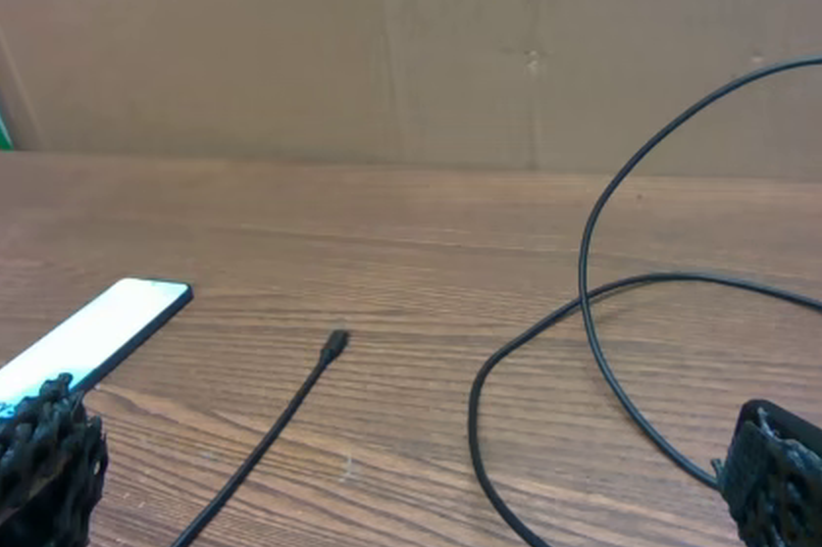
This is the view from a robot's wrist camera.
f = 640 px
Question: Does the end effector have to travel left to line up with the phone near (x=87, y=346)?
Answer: Yep

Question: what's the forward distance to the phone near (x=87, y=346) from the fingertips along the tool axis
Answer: ~11.2in

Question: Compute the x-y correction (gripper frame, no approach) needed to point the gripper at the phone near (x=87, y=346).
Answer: Left: 9.3in and down: 8.1in

